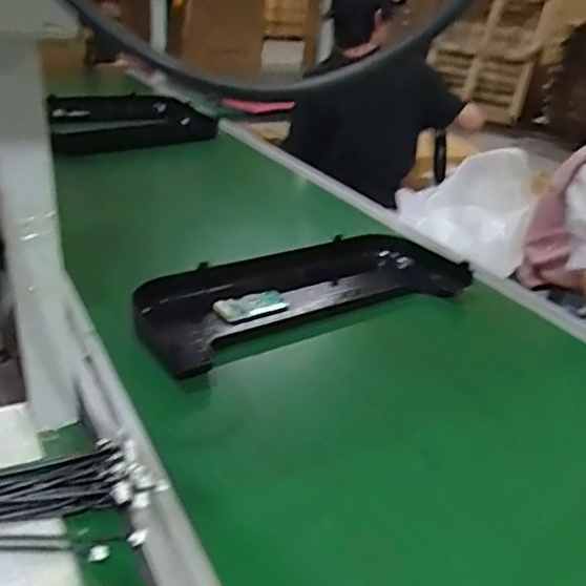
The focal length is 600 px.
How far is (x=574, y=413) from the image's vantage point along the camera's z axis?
749 millimetres

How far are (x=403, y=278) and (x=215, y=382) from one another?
0.44 m

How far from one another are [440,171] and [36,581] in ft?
6.47

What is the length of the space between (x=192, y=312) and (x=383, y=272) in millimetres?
353

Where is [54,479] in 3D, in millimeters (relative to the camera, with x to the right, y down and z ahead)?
(-204, 159, 517)

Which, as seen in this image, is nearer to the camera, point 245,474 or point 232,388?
point 245,474

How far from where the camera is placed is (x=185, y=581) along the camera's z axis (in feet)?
1.49

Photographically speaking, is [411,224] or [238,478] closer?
[238,478]

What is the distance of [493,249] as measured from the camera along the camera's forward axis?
166.7 centimetres

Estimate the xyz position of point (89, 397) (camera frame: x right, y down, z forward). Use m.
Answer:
(-0.215, 0.111, 0.640)

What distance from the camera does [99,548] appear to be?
47.1 cm

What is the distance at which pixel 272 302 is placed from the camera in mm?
849

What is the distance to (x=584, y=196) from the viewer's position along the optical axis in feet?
3.68

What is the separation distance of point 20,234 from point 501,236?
142.7 centimetres

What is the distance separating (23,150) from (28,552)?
31.4 cm

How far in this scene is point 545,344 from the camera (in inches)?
32.04

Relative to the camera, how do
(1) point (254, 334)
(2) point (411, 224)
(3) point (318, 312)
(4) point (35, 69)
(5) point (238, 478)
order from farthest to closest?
(2) point (411, 224), (3) point (318, 312), (1) point (254, 334), (5) point (238, 478), (4) point (35, 69)

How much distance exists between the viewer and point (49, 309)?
0.56 metres

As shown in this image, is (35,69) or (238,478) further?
(238,478)

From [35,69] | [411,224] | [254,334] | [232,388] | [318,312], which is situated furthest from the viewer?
[411,224]

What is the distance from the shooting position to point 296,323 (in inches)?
32.09

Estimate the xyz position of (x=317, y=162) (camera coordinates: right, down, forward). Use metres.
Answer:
(0.082, -0.434, 2.007)

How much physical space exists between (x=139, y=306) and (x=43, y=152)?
0.29 m
